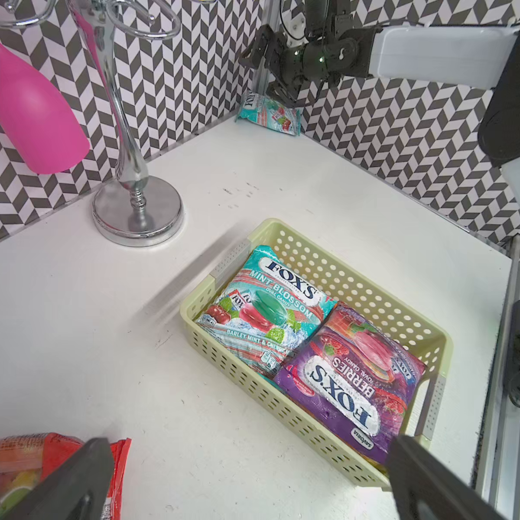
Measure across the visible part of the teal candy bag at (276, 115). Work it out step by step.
Actual size ≈ 14.3 cm
Endpoints: (243, 104), (300, 124)
Apparent size = √((300 − 243)² + (124 − 104)²) = 60 px
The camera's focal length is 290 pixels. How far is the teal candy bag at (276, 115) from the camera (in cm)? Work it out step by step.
Depth = focal length × actual size ÷ apparent size = 290 × 14.3 ÷ 60 = 69.1 cm
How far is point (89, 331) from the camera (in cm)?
38.6
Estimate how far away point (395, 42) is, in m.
0.422
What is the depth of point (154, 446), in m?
0.327
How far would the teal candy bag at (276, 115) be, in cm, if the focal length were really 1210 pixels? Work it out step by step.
Depth = focal length × actual size ÷ apparent size = 1210 × 14.3 ÷ 60 = 288.4 cm
